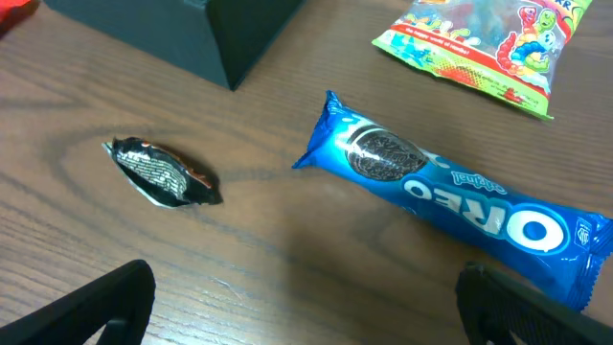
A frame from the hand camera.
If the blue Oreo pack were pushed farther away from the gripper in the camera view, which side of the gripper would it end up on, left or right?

Right.

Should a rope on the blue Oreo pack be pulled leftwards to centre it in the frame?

Yes.

